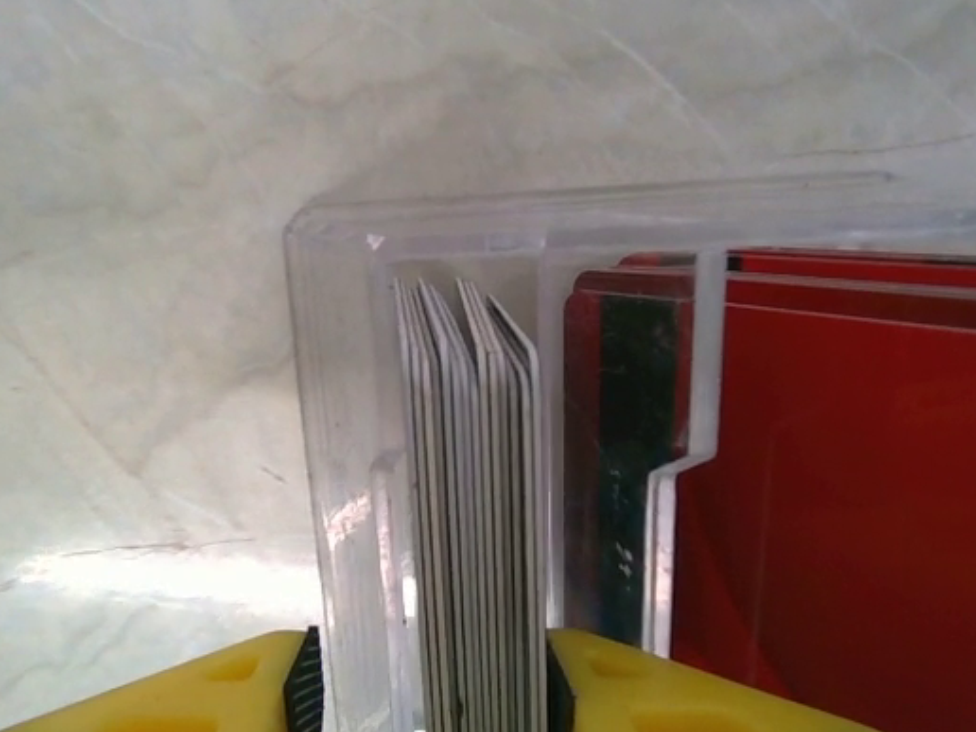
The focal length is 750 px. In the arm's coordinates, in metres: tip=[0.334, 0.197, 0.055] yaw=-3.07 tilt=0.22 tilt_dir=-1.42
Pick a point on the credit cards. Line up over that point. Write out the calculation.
Credit cards: pixel (466, 538)
Where the gripper would land: (423, 523)
Offset right in the picture ≈ 0.005 m
Offset up in the picture ≈ 0.022 m (measured parallel to the ground, though from here the point appears below the landing spot)
Picture right, in the arm's axes = (cos(yaw), sin(yaw)) = (cos(-3.07), sin(-3.07)) = (-0.997, -0.072)
Picture up, in the arm's axes = (-sin(yaw), cos(yaw)) = (0.072, -0.997)
Move = offset right · picture right + offset up · picture up = 0.005 · (-0.997, -0.072) + 0.022 · (0.072, -0.997) = (-0.003, -0.022) m
Target = tip + move = (0.334, 0.197) + (-0.003, -0.022) = (0.331, 0.175) m
Length of the move = √((-0.003)² + (-0.022)²) = 0.022 m
Lined up already (within 0.02 m)? 0.022 ≥ 0.02, so no
